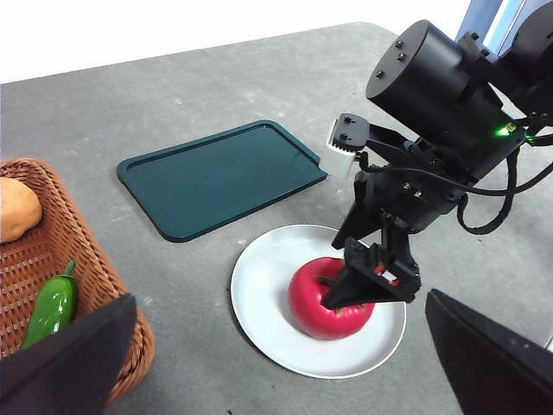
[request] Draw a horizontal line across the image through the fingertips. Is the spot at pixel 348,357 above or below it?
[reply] Below.
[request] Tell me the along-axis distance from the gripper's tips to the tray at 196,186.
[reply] 40.1 centimetres.
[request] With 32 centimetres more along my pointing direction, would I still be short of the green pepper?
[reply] Nope.
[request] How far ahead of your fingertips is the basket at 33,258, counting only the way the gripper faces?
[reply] 25.5 centimetres.
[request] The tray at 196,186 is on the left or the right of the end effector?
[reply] Left.
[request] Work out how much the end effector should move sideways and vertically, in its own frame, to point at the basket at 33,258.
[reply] Left 25.6 centimetres, then down 11.9 centimetres.
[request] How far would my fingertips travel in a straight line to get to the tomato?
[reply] 26.9 centimetres.
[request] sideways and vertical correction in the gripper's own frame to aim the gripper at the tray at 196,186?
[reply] Left 11.8 centimetres, then down 8.7 centimetres.
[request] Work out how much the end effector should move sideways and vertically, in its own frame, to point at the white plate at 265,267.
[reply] Left 2.1 centimetres, then down 15.0 centimetres.
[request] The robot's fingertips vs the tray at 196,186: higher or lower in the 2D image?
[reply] Lower.
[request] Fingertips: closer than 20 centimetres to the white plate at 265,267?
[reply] Nope.
